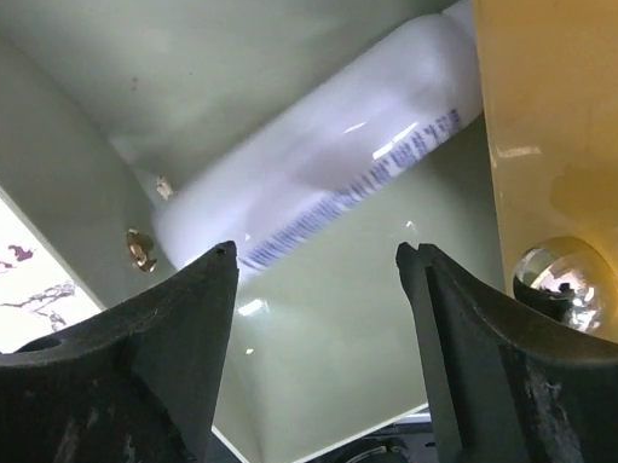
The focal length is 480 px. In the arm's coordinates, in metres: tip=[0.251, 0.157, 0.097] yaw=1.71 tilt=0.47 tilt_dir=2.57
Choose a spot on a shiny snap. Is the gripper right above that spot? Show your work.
Shiny snap: pixel (556, 282)
Going straight down, the gripper lands at: (309, 219)
Offset right in the picture ≈ 0.037 m
Offset up in the picture ≈ 0.022 m (as if seen from straight overhead; perspective puts the point's pixel below the landing spot)
Picture right, in the arm's axes = (cos(yaw), sin(yaw)) = (cos(1.71), sin(1.71)) = (-0.139, 0.990)
Picture up, in the arm's axes = (-sin(yaw), cos(yaw)) = (-0.990, -0.139)
Move = offset right × picture right + offset up × picture up = 0.037 × (-0.139, 0.990) + 0.022 × (-0.990, -0.139) = (-0.027, 0.034) m
Target = tip + move = (0.251, 0.157) + (-0.027, 0.034) = (0.224, 0.191) m
Length of the move = √((-0.027)² + 0.034²) = 0.043 m
Lined up (within 0.02 m)? 0.043 ≥ 0.02, so no
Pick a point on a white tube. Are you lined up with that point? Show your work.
White tube: pixel (330, 161)
Going straight down, the gripper lands at: (309, 219)
Offset right in the picture ≈ 0.010 m
Offset up in the picture ≈ 0.020 m
Picture right, in the arm's axes = (cos(yaw), sin(yaw)) = (cos(1.71), sin(1.71)) = (-0.139, 0.990)
Picture up, in the arm's axes = (-sin(yaw), cos(yaw)) = (-0.990, -0.139)
Move = offset right × picture right + offset up × picture up = 0.010 × (-0.139, 0.990) + 0.020 × (-0.990, -0.139) = (-0.021, 0.007) m
Target = tip + move = (0.251, 0.157) + (-0.021, 0.007) = (0.230, 0.164) m
Length of the move = √((-0.021)² + 0.007²) = 0.022 m
Lined up (within 0.02 m)? 0.022 ≥ 0.02, so no
